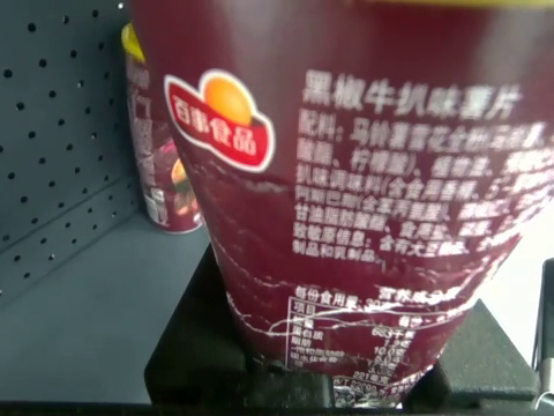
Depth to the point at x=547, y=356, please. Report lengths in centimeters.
42 cm
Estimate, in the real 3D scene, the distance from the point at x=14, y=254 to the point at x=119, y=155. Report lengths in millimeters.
126 mm
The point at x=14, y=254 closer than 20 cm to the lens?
No
